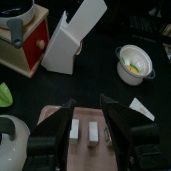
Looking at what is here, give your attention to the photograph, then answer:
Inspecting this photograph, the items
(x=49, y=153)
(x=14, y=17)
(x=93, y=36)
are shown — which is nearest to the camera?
(x=49, y=153)

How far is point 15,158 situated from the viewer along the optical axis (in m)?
0.202

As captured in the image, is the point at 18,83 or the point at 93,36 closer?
the point at 18,83

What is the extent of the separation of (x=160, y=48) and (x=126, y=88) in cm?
29.3

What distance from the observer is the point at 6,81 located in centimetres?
33.0

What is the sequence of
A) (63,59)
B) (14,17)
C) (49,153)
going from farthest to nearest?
(63,59)
(14,17)
(49,153)

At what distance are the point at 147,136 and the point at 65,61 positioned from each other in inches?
11.68

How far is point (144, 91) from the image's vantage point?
1.257 ft

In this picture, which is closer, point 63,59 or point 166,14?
point 63,59

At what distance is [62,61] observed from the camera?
13.33 inches

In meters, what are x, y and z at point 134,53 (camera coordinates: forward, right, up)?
(0.397, 0.186, 0.093)

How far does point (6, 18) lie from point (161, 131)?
19.23 inches

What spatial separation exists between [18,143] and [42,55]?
24.5 centimetres

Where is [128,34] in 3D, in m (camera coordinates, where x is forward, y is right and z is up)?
(0.524, 0.215, 0.197)

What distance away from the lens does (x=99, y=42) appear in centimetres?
46.8

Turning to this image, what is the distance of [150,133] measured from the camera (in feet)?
0.239

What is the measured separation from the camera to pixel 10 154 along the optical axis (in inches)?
7.71

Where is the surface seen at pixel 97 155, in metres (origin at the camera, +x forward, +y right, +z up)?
(0.275, 0.030, -0.136)

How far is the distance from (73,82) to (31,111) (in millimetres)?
143

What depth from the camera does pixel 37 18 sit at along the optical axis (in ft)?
1.031

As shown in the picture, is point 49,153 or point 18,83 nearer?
point 49,153

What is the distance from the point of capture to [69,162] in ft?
0.855

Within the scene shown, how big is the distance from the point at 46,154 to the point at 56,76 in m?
0.310
